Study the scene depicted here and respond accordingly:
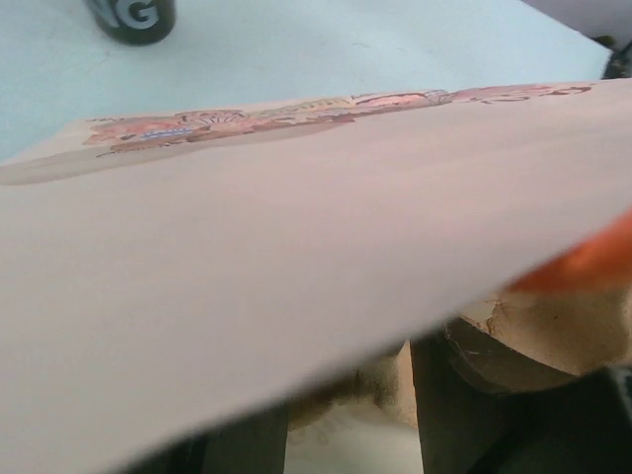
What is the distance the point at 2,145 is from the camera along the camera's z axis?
327 millimetres

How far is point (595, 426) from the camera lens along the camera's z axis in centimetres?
2.9

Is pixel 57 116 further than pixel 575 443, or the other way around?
pixel 57 116

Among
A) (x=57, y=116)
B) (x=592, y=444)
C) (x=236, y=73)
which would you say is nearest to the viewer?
(x=592, y=444)

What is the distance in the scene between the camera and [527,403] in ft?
0.107

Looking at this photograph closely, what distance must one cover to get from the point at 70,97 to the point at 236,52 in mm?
140

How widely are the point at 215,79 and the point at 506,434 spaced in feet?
1.271

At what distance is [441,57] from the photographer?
16.87 inches

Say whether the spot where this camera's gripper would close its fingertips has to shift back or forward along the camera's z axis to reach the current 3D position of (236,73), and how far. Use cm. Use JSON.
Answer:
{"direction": "forward", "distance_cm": 23.4}

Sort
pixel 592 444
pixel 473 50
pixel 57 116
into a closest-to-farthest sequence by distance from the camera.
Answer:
pixel 592 444, pixel 57 116, pixel 473 50

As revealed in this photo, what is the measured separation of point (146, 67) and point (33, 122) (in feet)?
0.317

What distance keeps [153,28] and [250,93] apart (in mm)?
92

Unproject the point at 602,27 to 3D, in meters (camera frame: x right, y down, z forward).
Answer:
(0.376, -0.276, 0.518)

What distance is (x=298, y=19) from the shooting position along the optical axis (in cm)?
42.6

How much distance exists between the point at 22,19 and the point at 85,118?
0.395ft

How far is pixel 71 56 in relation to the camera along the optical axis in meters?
0.370

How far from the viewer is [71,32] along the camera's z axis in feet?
1.254

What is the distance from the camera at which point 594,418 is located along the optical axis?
0.097 ft

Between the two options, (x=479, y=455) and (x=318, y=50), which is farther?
(x=318, y=50)

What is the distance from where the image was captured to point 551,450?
0.029m

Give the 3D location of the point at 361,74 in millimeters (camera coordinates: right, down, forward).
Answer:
(45, -155, 402)

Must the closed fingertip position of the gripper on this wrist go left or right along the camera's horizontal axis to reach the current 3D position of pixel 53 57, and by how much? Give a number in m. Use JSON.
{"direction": "left", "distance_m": 0.227}

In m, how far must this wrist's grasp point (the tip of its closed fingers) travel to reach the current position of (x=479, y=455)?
0.101

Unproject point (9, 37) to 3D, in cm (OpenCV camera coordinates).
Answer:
(-24.9, -16.3, 37.2)

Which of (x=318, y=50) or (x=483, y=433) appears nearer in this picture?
(x=483, y=433)

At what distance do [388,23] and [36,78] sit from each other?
32.4cm

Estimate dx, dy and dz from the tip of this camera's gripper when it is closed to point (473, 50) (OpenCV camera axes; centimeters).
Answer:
(15.6, -21.8, 29.1)
